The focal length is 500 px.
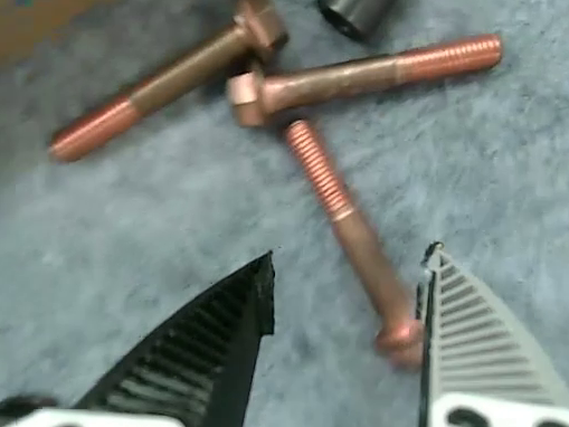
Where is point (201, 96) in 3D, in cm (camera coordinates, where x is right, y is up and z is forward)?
(-2.5, 3.5, 15.0)

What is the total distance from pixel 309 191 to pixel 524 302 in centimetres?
7.1

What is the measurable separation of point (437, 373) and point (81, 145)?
114 millimetres

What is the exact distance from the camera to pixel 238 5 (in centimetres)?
13.5

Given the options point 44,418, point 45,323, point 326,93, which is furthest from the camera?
point 45,323

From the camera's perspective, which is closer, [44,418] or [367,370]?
[44,418]

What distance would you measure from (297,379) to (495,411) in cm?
8.7

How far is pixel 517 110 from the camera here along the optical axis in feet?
0.467

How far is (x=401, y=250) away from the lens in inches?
5.86

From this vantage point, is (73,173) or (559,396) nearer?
(559,396)

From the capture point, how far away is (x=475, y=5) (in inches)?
5.54

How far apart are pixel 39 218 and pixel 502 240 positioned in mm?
139

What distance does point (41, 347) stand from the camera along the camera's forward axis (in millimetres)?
162

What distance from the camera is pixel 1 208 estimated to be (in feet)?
0.521

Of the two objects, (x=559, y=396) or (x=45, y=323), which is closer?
(x=559, y=396)

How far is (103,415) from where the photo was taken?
0.079m

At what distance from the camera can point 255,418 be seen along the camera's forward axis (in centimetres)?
15.8

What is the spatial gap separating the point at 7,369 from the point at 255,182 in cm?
9.8

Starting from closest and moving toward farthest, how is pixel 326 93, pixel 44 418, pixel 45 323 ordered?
pixel 44 418, pixel 326 93, pixel 45 323

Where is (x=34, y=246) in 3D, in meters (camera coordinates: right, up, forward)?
(-0.077, -0.010, 0.159)

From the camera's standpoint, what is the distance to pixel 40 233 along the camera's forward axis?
0.158m

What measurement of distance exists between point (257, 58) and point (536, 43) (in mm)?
79

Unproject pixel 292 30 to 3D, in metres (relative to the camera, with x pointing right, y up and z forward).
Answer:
(0.002, 0.054, 0.146)
